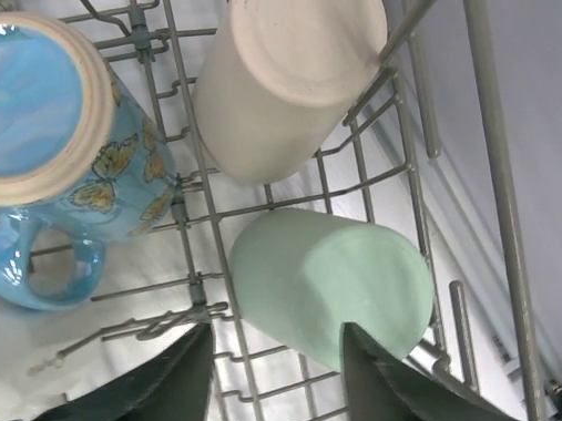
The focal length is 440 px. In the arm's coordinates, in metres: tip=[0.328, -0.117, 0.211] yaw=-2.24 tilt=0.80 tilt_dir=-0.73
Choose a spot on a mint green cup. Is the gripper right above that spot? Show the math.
Mint green cup: at (313, 271)
Going straight down, the gripper lands at: (268, 301)
Error right in the picture ≈ 0.017 m
Error up in the picture ≈ 0.017 m
Picture right, in the arm's axes = (cos(yaw), sin(yaw)) = (cos(-2.24), sin(-2.24)) = (-0.620, -0.784)
Picture up, in the arm's axes = (-sin(yaw), cos(yaw)) = (0.784, -0.620)
Move = error right × picture right + error up × picture up = 0.017 × (-0.620, -0.784) + 0.017 × (0.784, -0.620) = (0.003, -0.024) m
Target = tip + move = (0.328, -0.117) + (0.003, -0.024) = (0.331, -0.141) m
Distance to move = √(0.003² + (-0.024)²) = 0.024 m
Lined up (within 0.02 m)? 0.024 ≥ 0.02, so no
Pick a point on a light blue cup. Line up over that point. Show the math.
Light blue cup: at (44, 139)
Going straight down, the gripper lands at: (268, 301)
Error right in the picture ≈ -0.097 m
Error up in the picture ≈ 0.073 m
Picture right, in the arm's axes = (cos(yaw), sin(yaw)) = (cos(-2.24), sin(-2.24)) = (-0.620, -0.784)
Picture up, in the arm's axes = (-sin(yaw), cos(yaw)) = (0.784, -0.620)
Move = error right × picture right + error up × picture up = -0.097 × (-0.620, -0.784) + 0.073 × (0.784, -0.620) = (0.117, 0.031) m
Target = tip + move = (0.328, -0.117) + (0.117, 0.031) = (0.445, -0.086) m
Distance to move = √(0.117² + 0.031²) = 0.121 m
Lined up before the move (within 0.02 m)? 0.121 ≥ 0.02, so no
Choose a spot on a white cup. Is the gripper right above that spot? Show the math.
White cup: at (288, 65)
Going straight down, the gripper lands at: (268, 301)
Error right in the picture ≈ 0.005 m
Error up in the picture ≈ 0.098 m
Picture right, in the arm's axes = (cos(yaw), sin(yaw)) = (cos(-2.24), sin(-2.24)) = (-0.620, -0.784)
Picture up, in the arm's axes = (-sin(yaw), cos(yaw)) = (0.784, -0.620)
Move = error right × picture right + error up × picture up = 0.005 × (-0.620, -0.784) + 0.098 × (0.784, -0.620) = (0.074, -0.065) m
Target = tip + move = (0.328, -0.117) + (0.074, -0.065) = (0.402, -0.182) m
Distance to move = √(0.074² + (-0.065)²) = 0.098 m
Lined up (within 0.02 m)? 0.098 ≥ 0.02, so no
